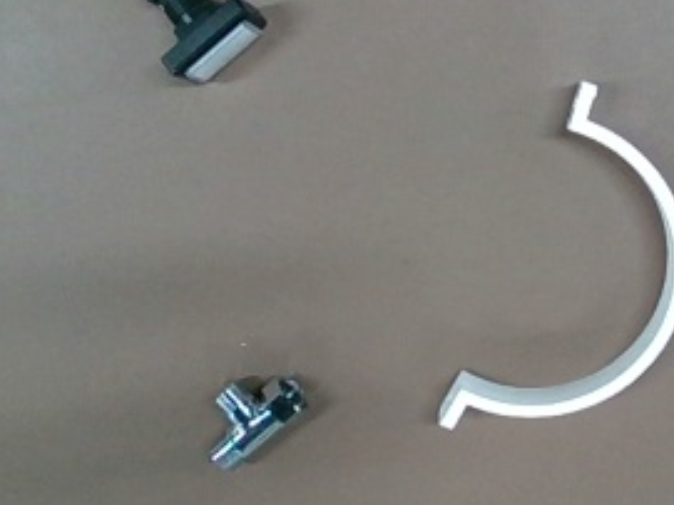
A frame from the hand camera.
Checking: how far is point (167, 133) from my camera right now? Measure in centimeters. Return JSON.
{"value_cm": 52.7}

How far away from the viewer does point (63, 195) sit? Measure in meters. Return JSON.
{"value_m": 0.542}

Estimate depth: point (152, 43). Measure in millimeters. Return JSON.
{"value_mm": 520}

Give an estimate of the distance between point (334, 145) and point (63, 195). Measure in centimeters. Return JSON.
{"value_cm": 15.1}

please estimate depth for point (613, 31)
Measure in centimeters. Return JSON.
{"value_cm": 48.2}

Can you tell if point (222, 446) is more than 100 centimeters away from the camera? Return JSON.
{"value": false}

